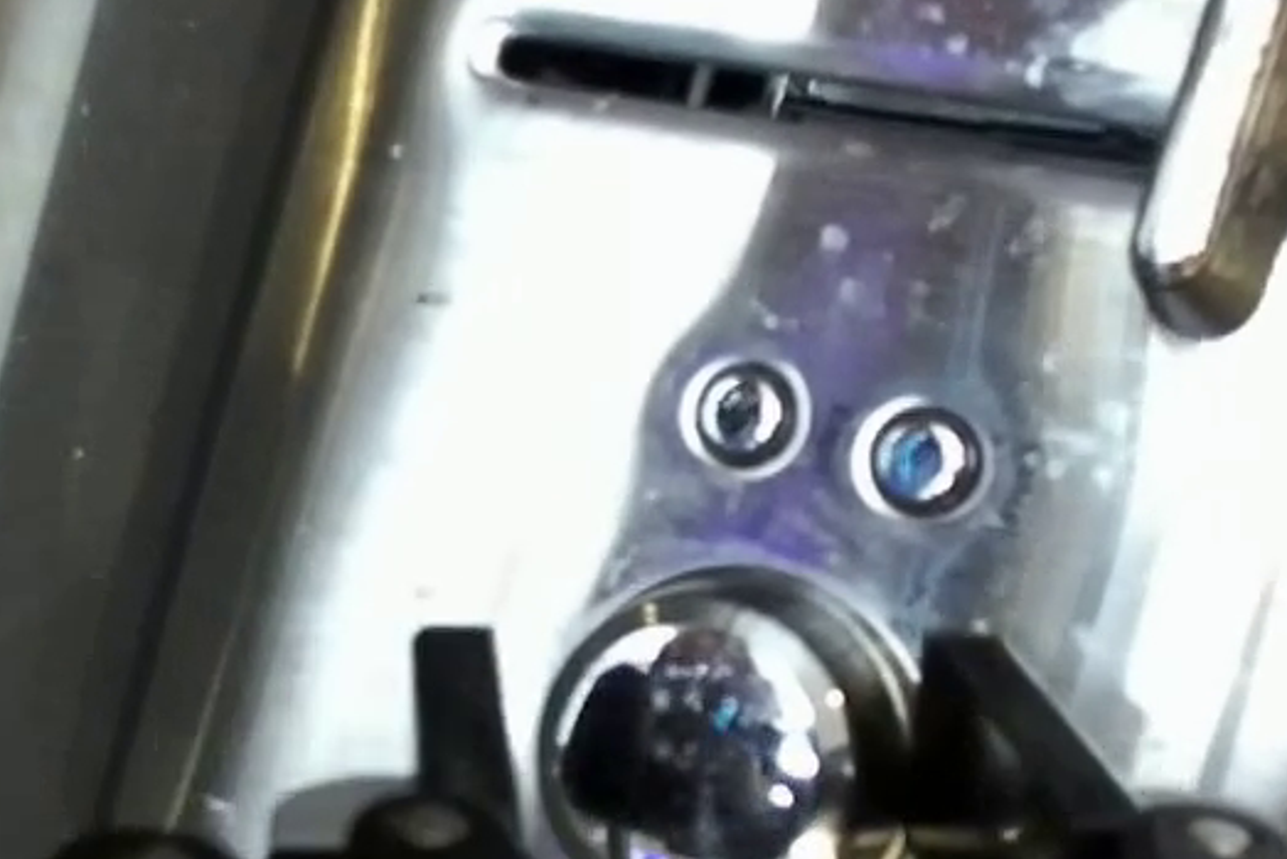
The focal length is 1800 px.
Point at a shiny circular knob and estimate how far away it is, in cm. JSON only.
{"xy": [727, 710], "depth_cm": 18.1}
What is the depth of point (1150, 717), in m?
0.172
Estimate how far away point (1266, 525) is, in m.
0.168
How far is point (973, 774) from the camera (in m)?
0.168
